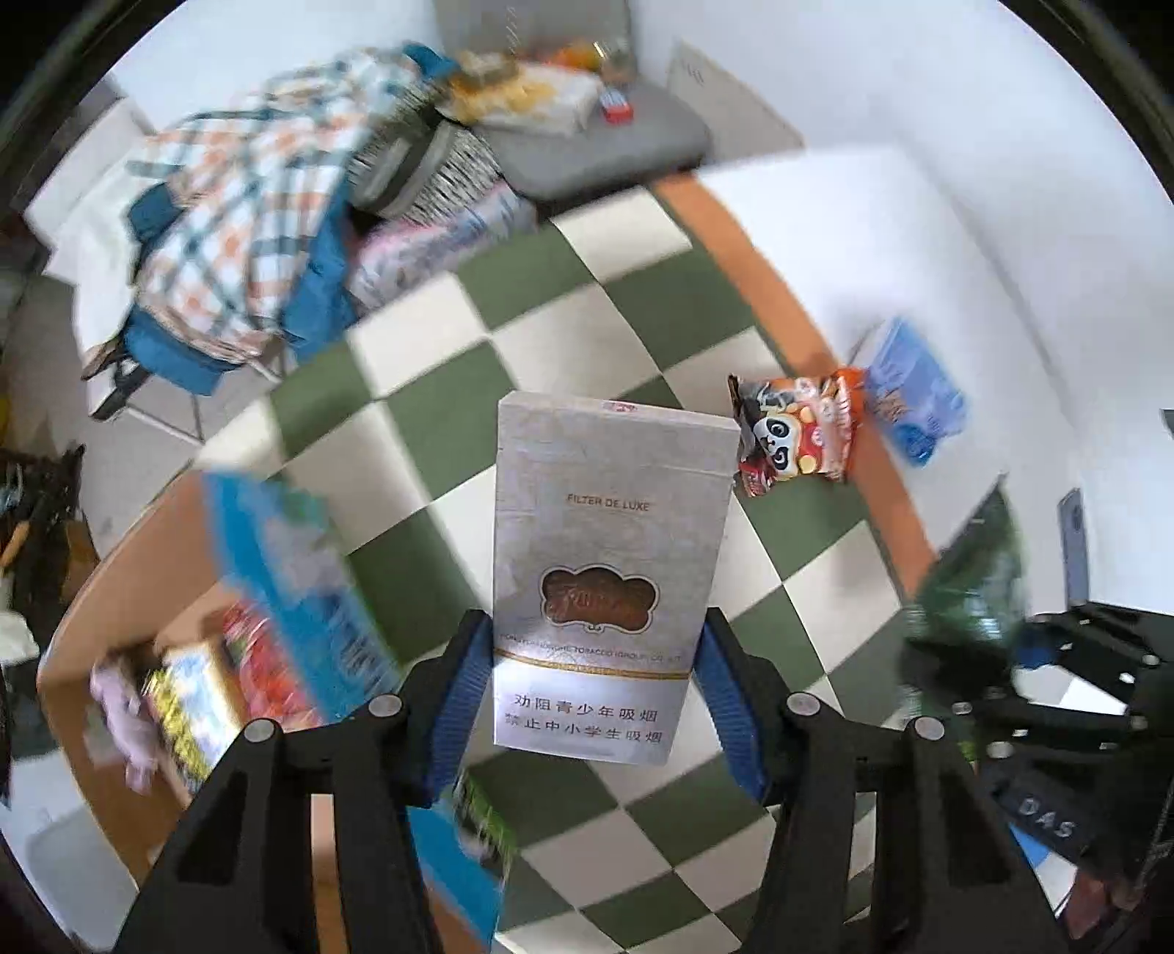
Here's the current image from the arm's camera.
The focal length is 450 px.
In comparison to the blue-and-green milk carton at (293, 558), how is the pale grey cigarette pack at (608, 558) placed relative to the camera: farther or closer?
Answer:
closer
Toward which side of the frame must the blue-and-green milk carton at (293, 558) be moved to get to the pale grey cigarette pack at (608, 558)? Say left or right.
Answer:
right
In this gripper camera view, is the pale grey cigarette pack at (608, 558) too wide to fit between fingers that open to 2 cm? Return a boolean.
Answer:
True
